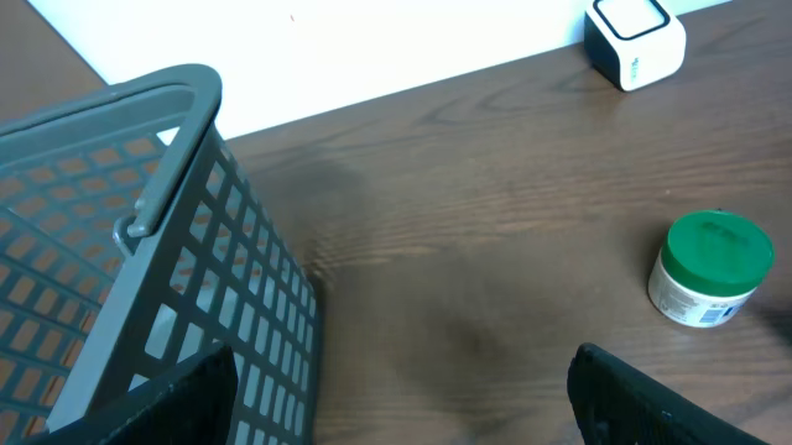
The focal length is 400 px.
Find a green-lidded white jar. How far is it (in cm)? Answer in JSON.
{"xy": [713, 263], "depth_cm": 29.4}
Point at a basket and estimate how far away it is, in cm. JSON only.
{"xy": [141, 282], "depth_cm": 17.4}
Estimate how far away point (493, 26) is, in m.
0.631
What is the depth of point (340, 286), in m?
0.485
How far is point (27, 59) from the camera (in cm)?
56.5
